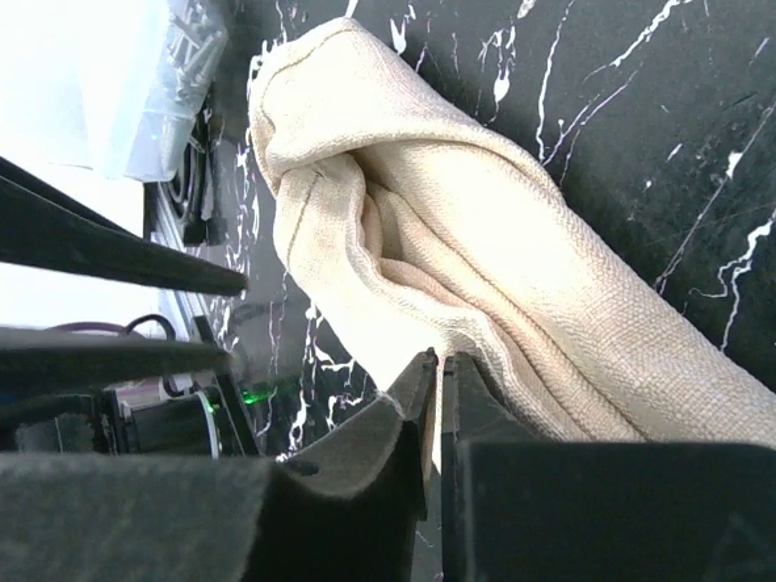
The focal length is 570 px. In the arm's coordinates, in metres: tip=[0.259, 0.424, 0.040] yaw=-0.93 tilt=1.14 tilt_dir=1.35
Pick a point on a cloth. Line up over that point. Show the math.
Cloth: at (436, 250)
Going straight down, the gripper lands at: (437, 363)
Gap right in the picture: about -0.011 m
Gap up in the picture: about 0.029 m
Picture right, in the arm's axes = (cos(yaw), sin(yaw)) = (cos(-0.93), sin(-0.93)) = (0.598, -0.802)
Picture up, in the arm's axes = (-sin(yaw), cos(yaw)) = (0.802, 0.598)
Move = gap right * picture right + gap up * picture up = -0.011 * (0.598, -0.802) + 0.029 * (0.802, 0.598) = (0.017, 0.026) m
Goal = tip + move = (0.259, 0.424) + (0.017, 0.026) = (0.276, 0.450) m
Length of the move = sqrt(0.017^2 + 0.026^2) = 0.031 m
Lined up already (within 0.02 m)? 0.031 >= 0.02, so no
